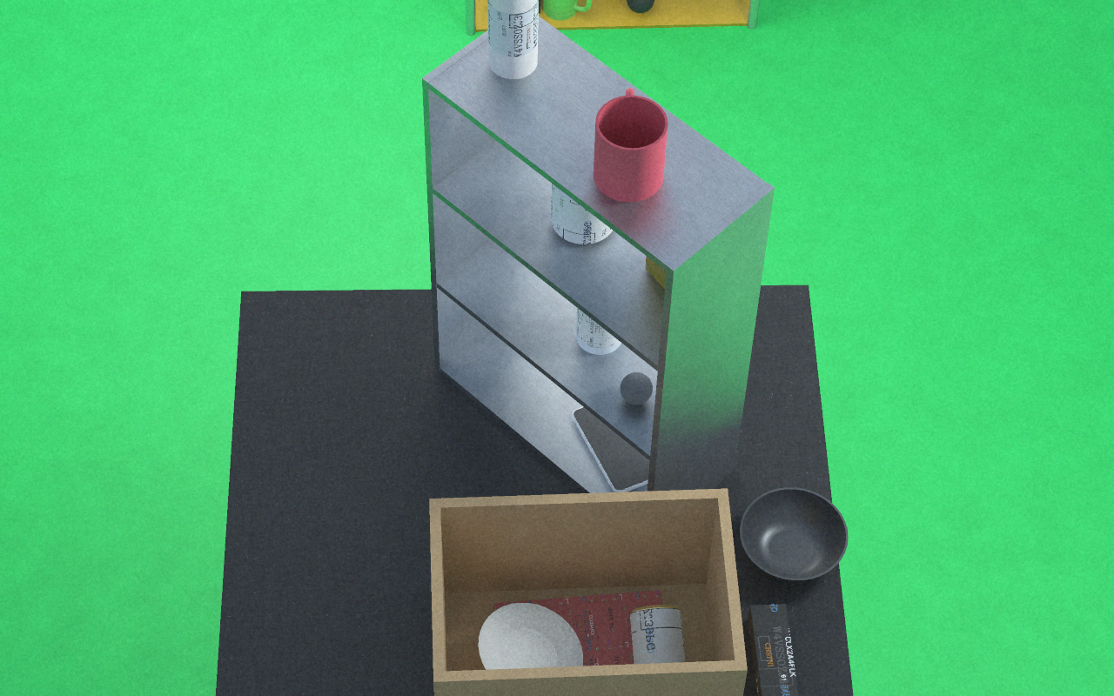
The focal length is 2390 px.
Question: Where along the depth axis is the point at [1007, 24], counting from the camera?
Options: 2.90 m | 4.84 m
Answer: 4.84 m

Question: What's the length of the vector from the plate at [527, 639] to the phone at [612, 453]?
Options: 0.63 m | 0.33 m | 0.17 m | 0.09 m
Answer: 0.33 m

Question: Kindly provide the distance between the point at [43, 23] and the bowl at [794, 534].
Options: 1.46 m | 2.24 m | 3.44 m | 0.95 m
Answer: 2.24 m

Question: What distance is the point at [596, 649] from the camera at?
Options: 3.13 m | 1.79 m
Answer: 3.13 m

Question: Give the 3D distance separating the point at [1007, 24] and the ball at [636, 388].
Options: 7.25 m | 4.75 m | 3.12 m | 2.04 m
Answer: 2.04 m

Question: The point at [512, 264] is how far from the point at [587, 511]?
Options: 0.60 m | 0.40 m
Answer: 0.40 m

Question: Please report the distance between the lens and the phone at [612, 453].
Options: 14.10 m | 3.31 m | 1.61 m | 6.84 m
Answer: 3.31 m

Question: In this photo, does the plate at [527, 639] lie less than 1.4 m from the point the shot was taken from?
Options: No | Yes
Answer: No

